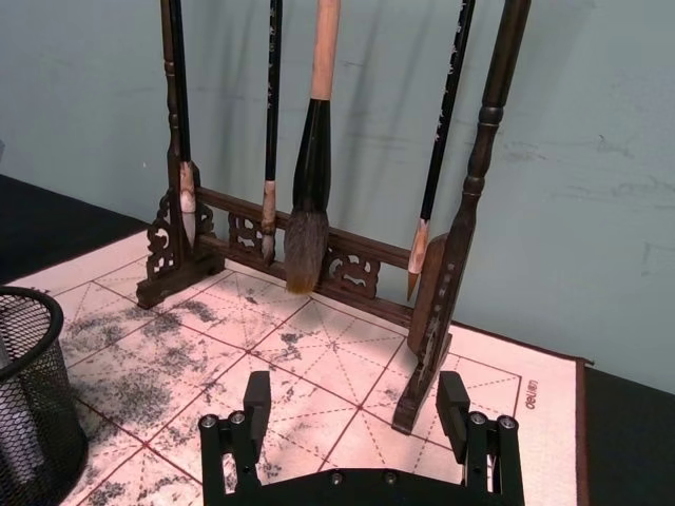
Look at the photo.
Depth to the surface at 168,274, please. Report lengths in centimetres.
Approximately 38.8 cm.
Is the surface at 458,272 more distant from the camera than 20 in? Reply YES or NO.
NO.
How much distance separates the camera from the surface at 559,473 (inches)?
Approximately 10.0 in.
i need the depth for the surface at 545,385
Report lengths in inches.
Approximately 12.8 in.
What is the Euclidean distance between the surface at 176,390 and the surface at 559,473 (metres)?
Approximately 0.256 m.
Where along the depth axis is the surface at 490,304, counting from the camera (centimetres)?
Approximately 38.9 cm.
